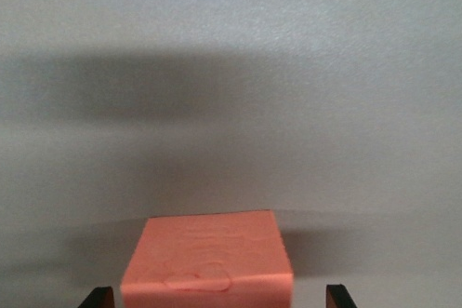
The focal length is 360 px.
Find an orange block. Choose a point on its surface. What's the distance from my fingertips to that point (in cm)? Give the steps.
Where the fingertips would meet: at (221, 291), depth ≈ 16.4 cm
Orange block: at (206, 287), depth ≈ 12.5 cm
Ahead = object depth - fingertip depth = 12.5 - 16.4 = -3.9 cm
Right of the fingertips ≈ -0.2 cm
Down from the fingertips ≈ -1.6 cm
Straight-line distance = √(ahead² + right² + down²) = √((-3.9)² + (-0.2)² + (-1.6)²) = 4.2 cm
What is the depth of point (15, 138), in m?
0.163
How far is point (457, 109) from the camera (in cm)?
17.3
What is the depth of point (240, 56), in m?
0.160
